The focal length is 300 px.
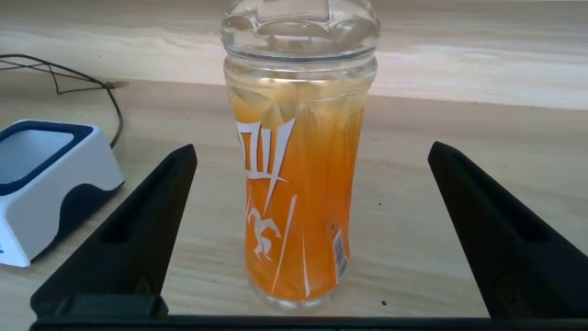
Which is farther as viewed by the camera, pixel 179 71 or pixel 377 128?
pixel 179 71

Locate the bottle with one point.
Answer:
[298,184]

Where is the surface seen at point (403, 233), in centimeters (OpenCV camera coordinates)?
(9.5, 6.0, 25.8)

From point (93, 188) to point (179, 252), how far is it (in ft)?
0.337

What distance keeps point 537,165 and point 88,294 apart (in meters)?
0.424

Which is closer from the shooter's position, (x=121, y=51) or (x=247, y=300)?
(x=247, y=300)

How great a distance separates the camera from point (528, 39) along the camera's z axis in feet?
1.401

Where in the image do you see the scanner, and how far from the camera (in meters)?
(46, 192), 0.225 meters

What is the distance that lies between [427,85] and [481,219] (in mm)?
456

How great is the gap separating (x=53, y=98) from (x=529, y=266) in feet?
2.229

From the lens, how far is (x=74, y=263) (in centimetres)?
6.9

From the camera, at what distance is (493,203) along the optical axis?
9.0 cm

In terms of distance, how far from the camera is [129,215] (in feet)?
0.277

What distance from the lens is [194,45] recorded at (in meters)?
0.547

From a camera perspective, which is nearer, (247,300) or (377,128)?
(247,300)

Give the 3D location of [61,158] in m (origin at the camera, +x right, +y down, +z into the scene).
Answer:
(-0.184, -0.004, 0.237)

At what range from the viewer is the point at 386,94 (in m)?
0.512

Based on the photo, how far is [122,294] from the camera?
2.45 inches

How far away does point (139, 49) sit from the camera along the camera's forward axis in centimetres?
57.7
